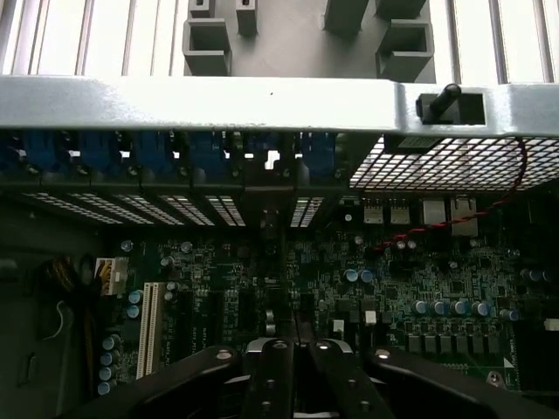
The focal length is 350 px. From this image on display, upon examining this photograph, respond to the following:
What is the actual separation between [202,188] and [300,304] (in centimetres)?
12.3

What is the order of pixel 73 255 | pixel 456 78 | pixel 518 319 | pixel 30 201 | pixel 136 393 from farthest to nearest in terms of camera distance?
1. pixel 456 78
2. pixel 518 319
3. pixel 73 255
4. pixel 30 201
5. pixel 136 393

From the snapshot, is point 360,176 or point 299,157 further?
point 360,176

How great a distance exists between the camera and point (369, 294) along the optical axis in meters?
0.23

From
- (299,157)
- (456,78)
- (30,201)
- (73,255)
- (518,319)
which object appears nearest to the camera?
(299,157)

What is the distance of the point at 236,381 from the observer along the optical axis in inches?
3.80

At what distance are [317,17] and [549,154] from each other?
0.22 m

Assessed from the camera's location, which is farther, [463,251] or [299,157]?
[463,251]

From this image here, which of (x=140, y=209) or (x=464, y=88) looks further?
(x=140, y=209)

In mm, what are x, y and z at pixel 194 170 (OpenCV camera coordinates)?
(-33, -17, 135)

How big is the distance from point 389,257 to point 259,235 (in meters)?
0.09

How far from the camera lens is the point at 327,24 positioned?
28.3 cm

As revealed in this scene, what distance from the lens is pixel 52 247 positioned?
0.604ft

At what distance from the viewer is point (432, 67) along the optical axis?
0.28m

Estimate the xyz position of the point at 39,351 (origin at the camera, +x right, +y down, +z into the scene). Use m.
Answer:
(-0.124, 0.072, 0.177)

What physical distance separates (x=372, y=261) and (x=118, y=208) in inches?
6.38

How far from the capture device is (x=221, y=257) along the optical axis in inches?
9.29

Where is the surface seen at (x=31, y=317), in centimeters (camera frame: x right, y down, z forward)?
(-12.4, 5.2, 17.0)

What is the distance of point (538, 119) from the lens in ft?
0.32

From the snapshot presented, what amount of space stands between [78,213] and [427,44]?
25.4 cm

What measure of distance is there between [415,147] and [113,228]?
0.21m

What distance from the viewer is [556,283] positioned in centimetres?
23.3

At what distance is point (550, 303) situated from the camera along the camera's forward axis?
230 millimetres
